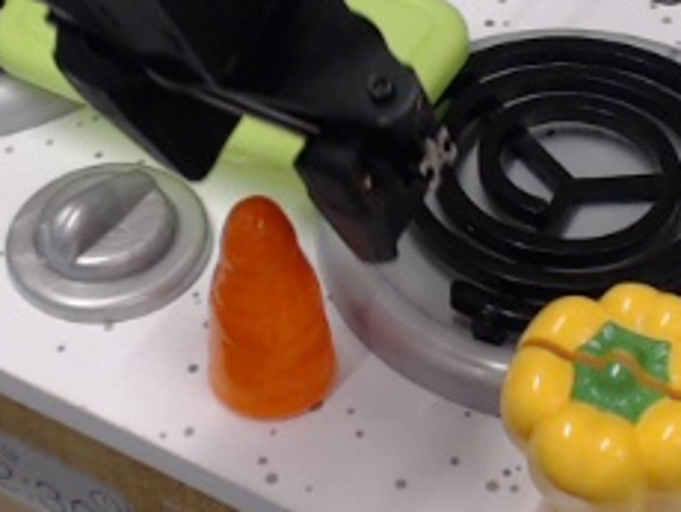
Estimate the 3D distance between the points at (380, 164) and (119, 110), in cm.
6.9
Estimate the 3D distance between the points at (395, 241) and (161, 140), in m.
0.06
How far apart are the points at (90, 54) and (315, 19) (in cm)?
5.9
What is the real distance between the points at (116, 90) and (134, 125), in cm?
1.4
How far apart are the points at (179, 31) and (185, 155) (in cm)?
8.6
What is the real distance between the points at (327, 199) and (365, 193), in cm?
1.2
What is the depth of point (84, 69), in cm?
38.4
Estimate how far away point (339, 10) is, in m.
0.35
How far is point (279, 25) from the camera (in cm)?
35.5
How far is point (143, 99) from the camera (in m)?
0.40
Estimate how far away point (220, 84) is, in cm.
35.2
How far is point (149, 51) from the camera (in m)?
0.36
